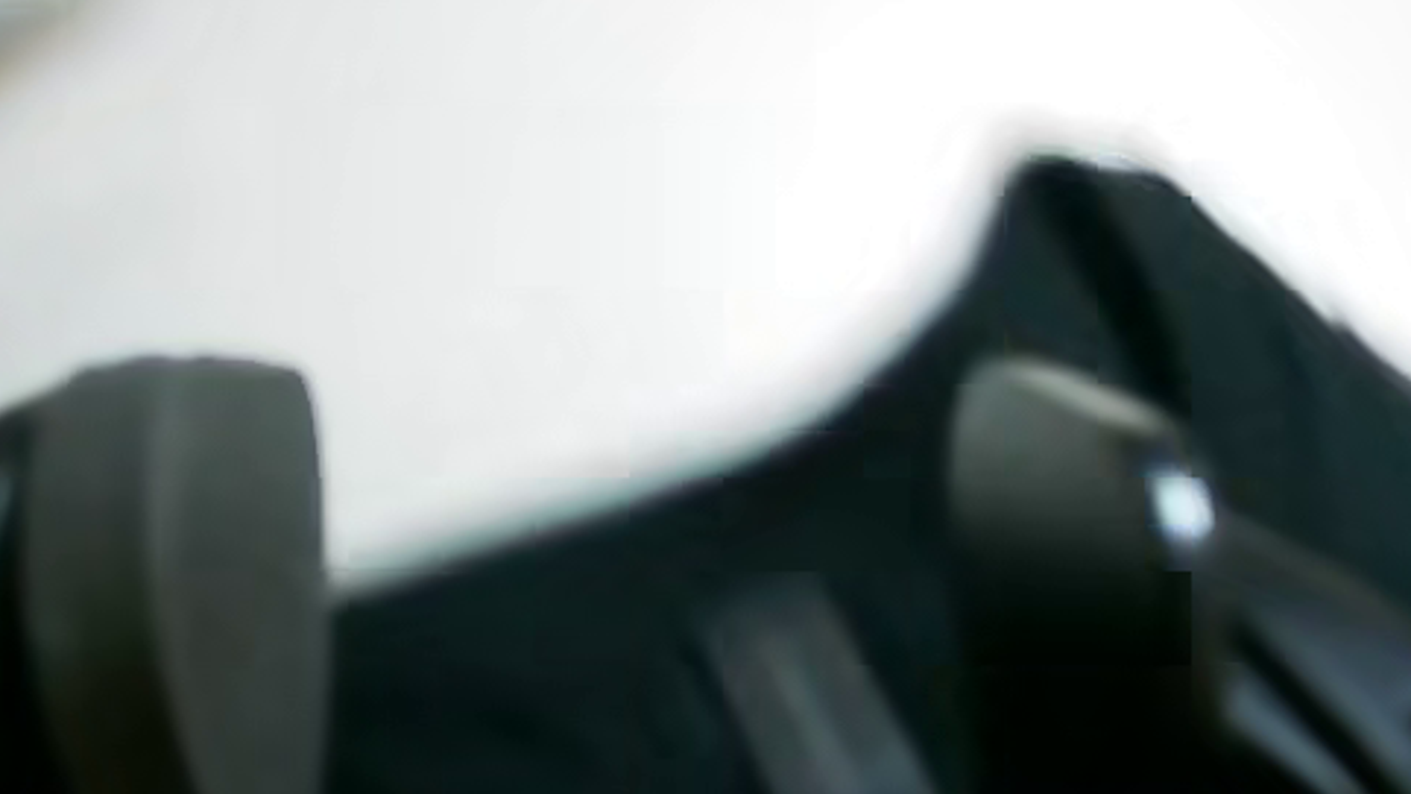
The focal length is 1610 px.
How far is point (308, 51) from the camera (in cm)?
30.7
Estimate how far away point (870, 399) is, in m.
0.269
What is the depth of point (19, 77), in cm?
30.4
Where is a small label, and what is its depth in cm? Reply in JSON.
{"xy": [818, 710], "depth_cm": 24.3}
